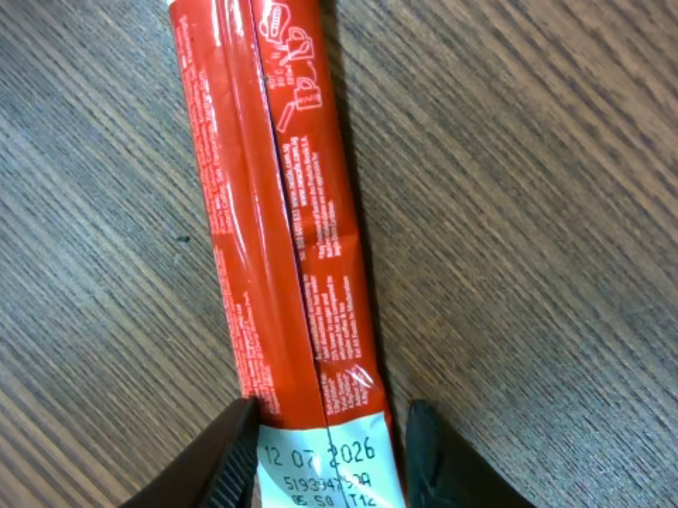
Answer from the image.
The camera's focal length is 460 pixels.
Which one is more distant from the lens: the surface at (x=380, y=182) or the surface at (x=67, y=457)? the surface at (x=67, y=457)
how far away is the surface at (x=654, y=278) from the camera in this shot approx. 3.4 inches
distance camera the surface at (x=147, y=191) approx. 3.9 inches
Estimate how far from the lens the surface at (x=414, y=387) is. approx. 3.8 inches
what depth is the surface at (x=164, y=115) at approx. 3.8 inches
distance from camera to the surface at (x=603, y=267)? approx. 3.4 inches
